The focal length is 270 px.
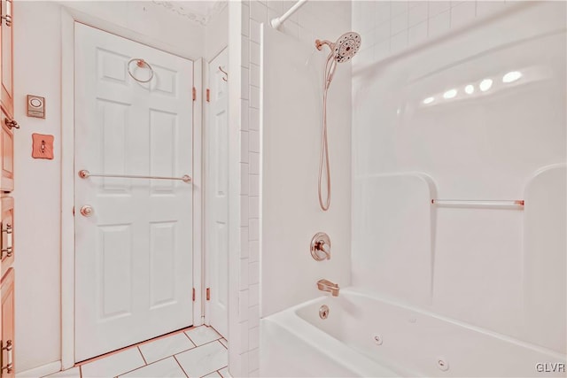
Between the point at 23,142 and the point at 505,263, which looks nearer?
the point at 505,263

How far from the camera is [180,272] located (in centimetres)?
199

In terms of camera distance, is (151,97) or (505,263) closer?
(505,263)

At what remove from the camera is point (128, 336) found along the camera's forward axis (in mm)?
1775

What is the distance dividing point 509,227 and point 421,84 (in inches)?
30.0

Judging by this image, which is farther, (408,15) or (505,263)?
(408,15)

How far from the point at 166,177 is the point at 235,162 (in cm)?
94

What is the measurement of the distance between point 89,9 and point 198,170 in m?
1.17

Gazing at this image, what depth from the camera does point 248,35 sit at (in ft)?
3.98

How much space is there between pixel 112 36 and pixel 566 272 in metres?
2.61

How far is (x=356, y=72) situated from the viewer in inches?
63.6

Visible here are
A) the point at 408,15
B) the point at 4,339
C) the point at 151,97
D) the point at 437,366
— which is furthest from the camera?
the point at 151,97

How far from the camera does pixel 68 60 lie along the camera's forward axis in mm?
1562

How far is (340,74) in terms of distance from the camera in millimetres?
1559

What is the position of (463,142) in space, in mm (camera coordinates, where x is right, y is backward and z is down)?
(811, -1200, -207)

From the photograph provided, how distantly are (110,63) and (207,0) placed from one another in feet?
2.69

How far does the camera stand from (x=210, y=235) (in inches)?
81.0

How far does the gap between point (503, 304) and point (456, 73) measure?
101 centimetres

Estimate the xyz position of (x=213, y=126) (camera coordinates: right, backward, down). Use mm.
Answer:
(-535, -2051, -484)

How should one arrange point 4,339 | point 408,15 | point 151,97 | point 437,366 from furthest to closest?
point 151,97 > point 408,15 > point 437,366 > point 4,339

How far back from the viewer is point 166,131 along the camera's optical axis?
6.38 ft

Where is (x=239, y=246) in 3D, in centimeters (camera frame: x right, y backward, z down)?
(-20, -120, 26)

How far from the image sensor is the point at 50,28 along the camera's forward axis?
1.51m
